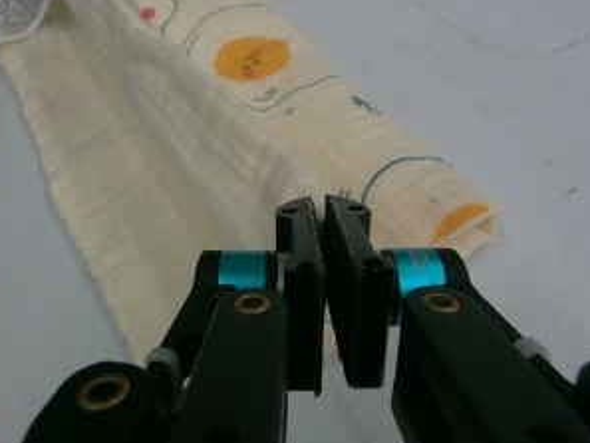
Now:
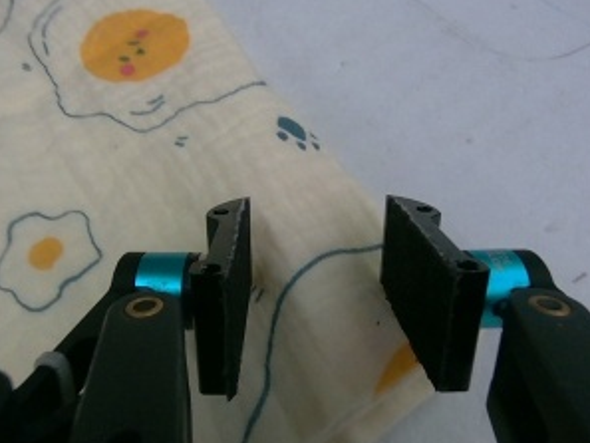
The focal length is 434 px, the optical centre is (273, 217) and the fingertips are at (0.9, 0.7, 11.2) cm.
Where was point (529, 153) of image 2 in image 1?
[532, 117]
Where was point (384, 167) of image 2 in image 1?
[428, 130]
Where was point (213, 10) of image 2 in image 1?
[303, 35]
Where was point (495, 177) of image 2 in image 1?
[507, 133]
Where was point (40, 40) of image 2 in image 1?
[186, 58]
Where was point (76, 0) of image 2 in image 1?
[209, 31]
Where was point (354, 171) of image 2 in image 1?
[407, 132]
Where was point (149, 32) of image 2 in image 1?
[262, 50]
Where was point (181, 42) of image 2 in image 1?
[284, 55]
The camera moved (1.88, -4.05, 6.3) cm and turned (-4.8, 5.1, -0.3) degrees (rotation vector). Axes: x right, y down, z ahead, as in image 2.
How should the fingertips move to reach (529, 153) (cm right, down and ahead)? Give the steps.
Same point in image 1: (532, 117)
Lens distortion: small
Without the rotation = (532, 117) rotated by (4.8, -5.1, 0.3) degrees = (488, 85)
Shift in y = 85 - 153 = -68 px
Pixels from centre = 85 - 217 = -132 px
Depth = (focal length * move down - pixels from centre * move ahead) / shift = (434 * (-4.05) - (-132) * 6.3) / (-68) = (-1757.7 - (-831.6)) / (-68) = -926.1 / (-68) = 13.6 cm
Right of the camera = (x - centre x) * depth / focal length = (529 - 273) * 13.6 / 434 = 8.0 cm
Down from the camera = (y - centre y) * depth / focal length = (153 - 217) * 13.6 / 434 = -2.0 cm
Offset = (right, down, depth) - fingertips = (8.0, -2.0, 13.6) - (0.9, 0.7, 11.2) = (7.1, -2.7, 2.4) cm
Between the fingers? no
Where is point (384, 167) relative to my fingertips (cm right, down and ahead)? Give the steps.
Same point in image 1: (428, 130)
Lens distortion: small
Without the rotation = (428, 130) rotated by (4.8, -5.1, 0.3) degrees = (389, 95)
Shift in y = 95 - 167 = -72 px
Pixels from centre = 95 - 217 = -122 px
Depth = (focal length * move down - pixels from centre * move ahead) / shift = (434 * (-4.05) - (-122) * 6.3) / (-72) = (-1757.7 - (-768.6)) / (-72) = -989.1 / (-72) = 13.7 cm
Right of the camera = (x - centre x) * depth / focal length = (384 - 273) * 13.7 / 434 = 3.5 cm
Down from the camera = (y - centre y) * depth / focal length = (167 - 217) * 13.7 / 434 = -1.6 cm
Offset = (right, down, depth) - fingertips = (3.5, -1.6, 13.7) - (0.9, 0.7, 11.2) = (2.6, -2.3, 2.5) cm
Between the fingers? no
